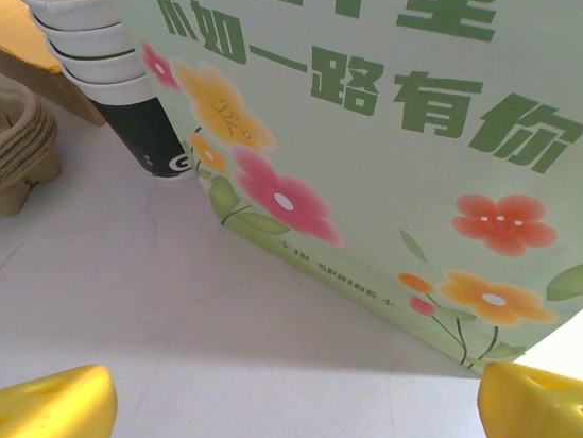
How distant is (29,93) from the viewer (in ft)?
1.031

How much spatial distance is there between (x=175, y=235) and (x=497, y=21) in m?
0.270

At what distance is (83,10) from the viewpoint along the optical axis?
8.36 inches

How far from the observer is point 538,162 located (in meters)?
0.105

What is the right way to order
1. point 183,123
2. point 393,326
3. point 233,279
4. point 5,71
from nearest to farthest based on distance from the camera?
point 183,123
point 393,326
point 233,279
point 5,71

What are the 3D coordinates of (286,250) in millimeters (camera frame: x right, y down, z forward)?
(-4, 21, 274)

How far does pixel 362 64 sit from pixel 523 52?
1.58 inches

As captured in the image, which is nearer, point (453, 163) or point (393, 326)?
point (453, 163)

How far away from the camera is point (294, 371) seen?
253mm

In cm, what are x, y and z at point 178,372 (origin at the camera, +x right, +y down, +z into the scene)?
(-7.1, 9.7, 25.9)

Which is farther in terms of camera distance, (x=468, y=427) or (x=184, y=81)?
(x=468, y=427)

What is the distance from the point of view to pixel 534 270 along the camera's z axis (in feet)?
0.457

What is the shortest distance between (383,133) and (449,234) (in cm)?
4.7

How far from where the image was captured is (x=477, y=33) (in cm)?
8.9

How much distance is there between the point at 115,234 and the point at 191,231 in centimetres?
6.2

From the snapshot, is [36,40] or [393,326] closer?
[393,326]

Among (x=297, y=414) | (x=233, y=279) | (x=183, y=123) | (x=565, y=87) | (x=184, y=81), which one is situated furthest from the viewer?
(x=233, y=279)

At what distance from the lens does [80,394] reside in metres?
0.080

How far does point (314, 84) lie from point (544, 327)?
131mm

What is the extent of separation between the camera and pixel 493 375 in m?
0.087

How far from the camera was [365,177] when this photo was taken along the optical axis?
6.03 inches

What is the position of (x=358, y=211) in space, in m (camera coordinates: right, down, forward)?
(0.028, -0.003, 0.177)

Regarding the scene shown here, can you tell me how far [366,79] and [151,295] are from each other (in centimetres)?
23.1
